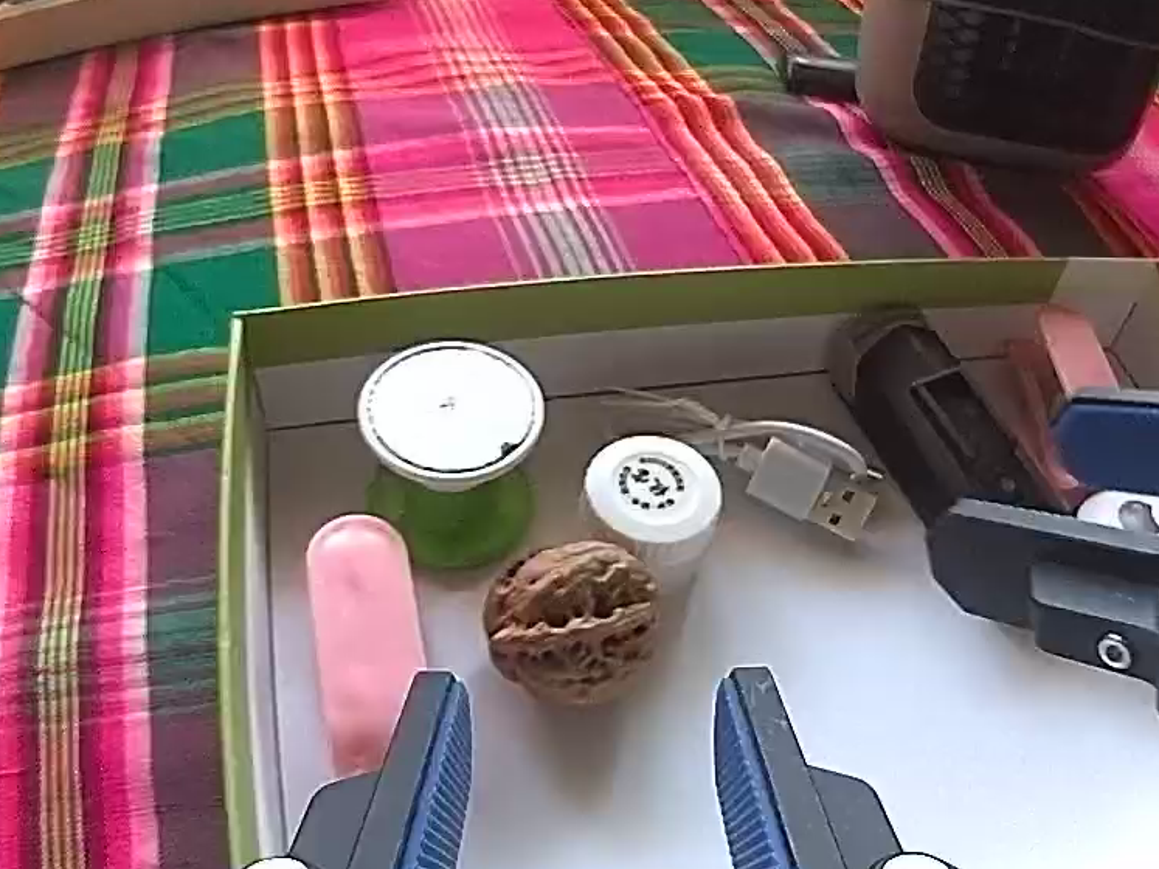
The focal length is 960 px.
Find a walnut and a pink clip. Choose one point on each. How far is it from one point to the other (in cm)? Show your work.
Walnut: at (574, 616), depth ≈ 15.8 cm
Pink clip: at (360, 623), depth ≈ 15.2 cm
Difference in the image plane ≈ 3.5 cm
Depth difference = 15.8 - 15.2 = 0.6 cm
Total distance = √(difference in the image plane² + depth difference²) = √(3.5² + 0.6²) = 3.6 cm
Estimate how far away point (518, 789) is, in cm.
16.1
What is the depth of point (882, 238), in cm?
27.9
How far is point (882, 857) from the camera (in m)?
0.082
